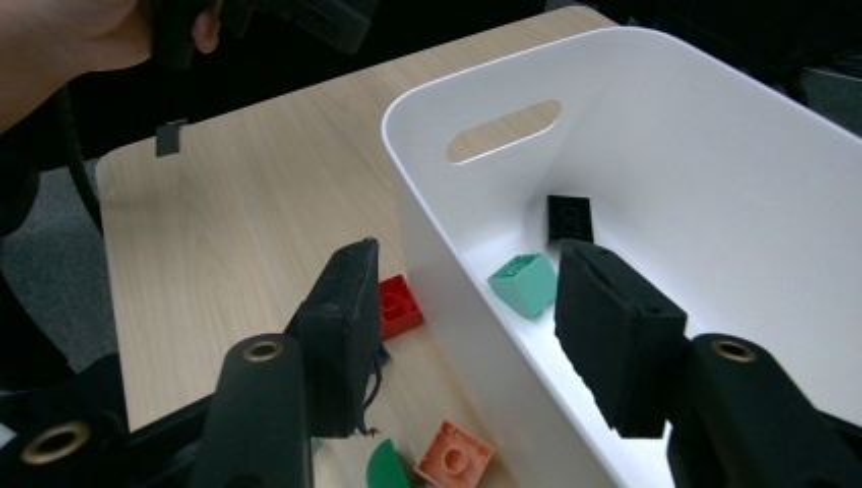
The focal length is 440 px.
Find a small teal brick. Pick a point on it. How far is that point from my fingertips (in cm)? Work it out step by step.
Where the fingertips would meet: pixel (464, 269), depth: about 11.2 cm
Small teal brick: pixel (521, 281), depth: about 28.6 cm
Ahead = object depth - fingertip depth = 28.6 - 11.2 = 17.4 cm
Right of the fingertips: about 5.0 cm
Down from the fingertips: about 1.8 cm
Distance = sqrt(ahead^2 + right^2 + down^2) = sqrt(17.4^2 + 5.0^2 + 1.8^2) = 18.2 cm
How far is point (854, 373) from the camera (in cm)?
21.8
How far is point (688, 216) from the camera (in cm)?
28.0
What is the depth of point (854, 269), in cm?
20.6
